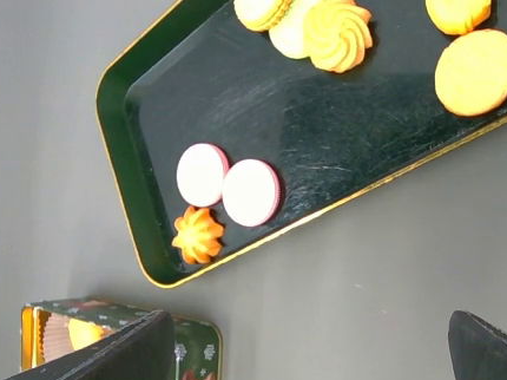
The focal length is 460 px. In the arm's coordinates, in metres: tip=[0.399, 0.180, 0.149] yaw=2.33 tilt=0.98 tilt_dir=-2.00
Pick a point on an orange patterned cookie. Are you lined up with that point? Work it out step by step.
Orange patterned cookie: pixel (336, 25)
Going straight down, the gripper lands at: (425, 297)
Gap right in the image ≈ -0.044 m
Gap up in the image ≈ 0.154 m
Image right, in the arm's axes = (cos(yaw), sin(yaw)) = (cos(2.33), sin(2.33)) = (-0.688, 0.725)
Image up, in the arm's axes = (-sin(yaw), cos(yaw)) = (-0.725, -0.688)
Move = gap right * image right + gap up * image up = -0.044 * (-0.688, 0.725) + 0.154 * (-0.725, -0.688) = (-0.081, -0.138) m
New position = tip + move = (0.399, 0.180) + (-0.081, -0.138) = (0.318, 0.042) m
Distance to move = sqrt((-0.081)^2 + (-0.138)^2) = 0.160 m
Lined up (within 0.02 m)? 0.160 >= 0.02, so no
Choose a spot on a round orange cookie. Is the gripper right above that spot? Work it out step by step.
Round orange cookie: pixel (478, 72)
Going straight down, the gripper lands at: (425, 297)
Gap right in the image ≈ 0.032 m
Gap up in the image ≈ 0.117 m
Image right, in the arm's axes = (cos(yaw), sin(yaw)) = (cos(2.33), sin(2.33)) = (-0.688, 0.725)
Image up, in the arm's axes = (-sin(yaw), cos(yaw)) = (-0.725, -0.688)
Move = gap right * image right + gap up * image up = 0.032 * (-0.688, 0.725) + 0.117 * (-0.725, -0.688) = (-0.107, -0.057) m
New position = tip + move = (0.399, 0.180) + (-0.107, -0.057) = (0.292, 0.123) m
Distance to move = sqrt((-0.107)^2 + (-0.057)^2) = 0.121 m
Lined up (within 0.02 m)? 0.121 >= 0.02, so no
